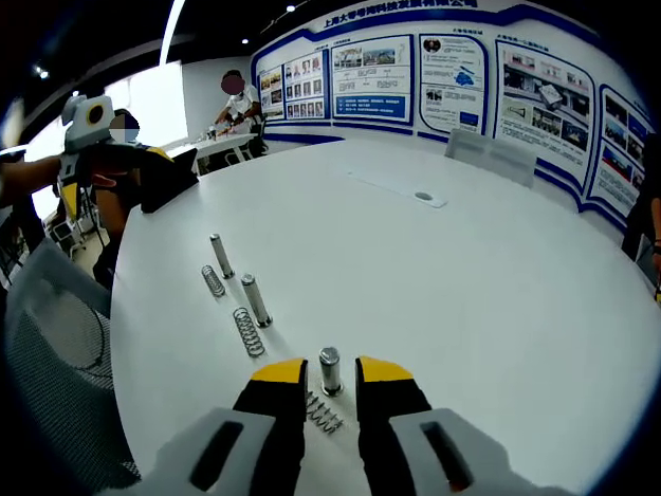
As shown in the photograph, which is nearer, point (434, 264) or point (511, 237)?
point (434, 264)

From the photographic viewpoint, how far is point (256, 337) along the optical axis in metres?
0.181

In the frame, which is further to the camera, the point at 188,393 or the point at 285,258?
the point at 285,258

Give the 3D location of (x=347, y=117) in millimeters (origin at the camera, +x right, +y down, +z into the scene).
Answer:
(208, -1639, 2467)

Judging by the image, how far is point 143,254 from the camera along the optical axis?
12.03 inches

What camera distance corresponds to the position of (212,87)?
3067 mm

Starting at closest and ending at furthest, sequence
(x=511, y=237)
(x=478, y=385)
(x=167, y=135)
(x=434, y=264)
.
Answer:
(x=478, y=385) < (x=434, y=264) < (x=511, y=237) < (x=167, y=135)

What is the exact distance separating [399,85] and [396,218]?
87.49 inches

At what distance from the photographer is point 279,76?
2915 millimetres

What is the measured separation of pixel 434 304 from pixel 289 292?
6.03 inches

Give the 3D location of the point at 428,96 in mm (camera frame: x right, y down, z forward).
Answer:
(927, -1450, 1617)

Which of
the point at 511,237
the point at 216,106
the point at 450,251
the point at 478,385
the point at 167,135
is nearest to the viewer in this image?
the point at 478,385

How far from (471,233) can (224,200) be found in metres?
0.506

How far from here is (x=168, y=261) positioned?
11.15 inches

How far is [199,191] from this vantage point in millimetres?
550

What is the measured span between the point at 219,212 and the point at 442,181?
1.847 feet

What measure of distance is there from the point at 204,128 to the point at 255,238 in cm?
453.2

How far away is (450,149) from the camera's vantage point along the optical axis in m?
0.856

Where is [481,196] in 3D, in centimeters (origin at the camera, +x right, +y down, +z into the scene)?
(38.7, -13.6, 46.7)

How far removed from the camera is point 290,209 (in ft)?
1.304

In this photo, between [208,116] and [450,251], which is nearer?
[450,251]

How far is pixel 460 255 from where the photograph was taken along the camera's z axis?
0.273m

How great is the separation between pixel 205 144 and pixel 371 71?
1992mm
